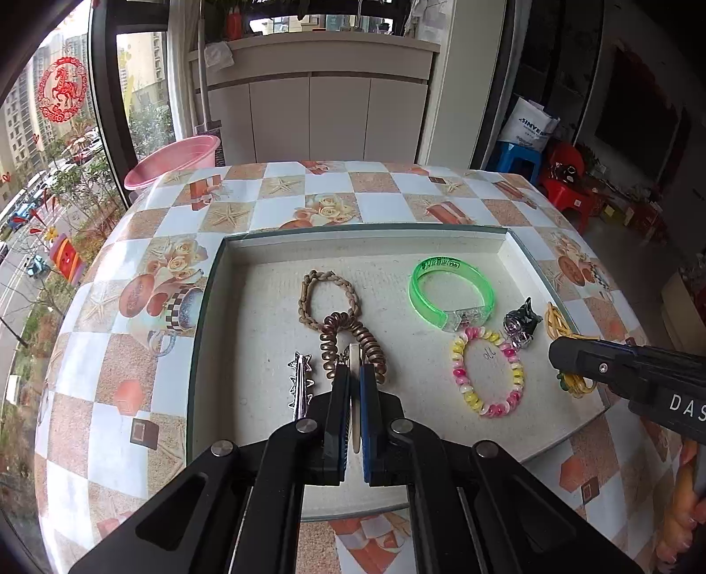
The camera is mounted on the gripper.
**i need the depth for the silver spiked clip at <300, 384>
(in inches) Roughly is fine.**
around 7 inches

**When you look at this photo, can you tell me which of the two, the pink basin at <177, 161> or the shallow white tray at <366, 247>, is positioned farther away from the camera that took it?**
the pink basin

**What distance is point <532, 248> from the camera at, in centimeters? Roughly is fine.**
around 30 centimeters

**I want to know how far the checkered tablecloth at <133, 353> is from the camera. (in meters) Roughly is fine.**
around 0.16 meters

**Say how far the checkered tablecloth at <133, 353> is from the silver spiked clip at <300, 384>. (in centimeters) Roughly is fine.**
around 15 centimeters

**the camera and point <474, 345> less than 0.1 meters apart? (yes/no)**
no

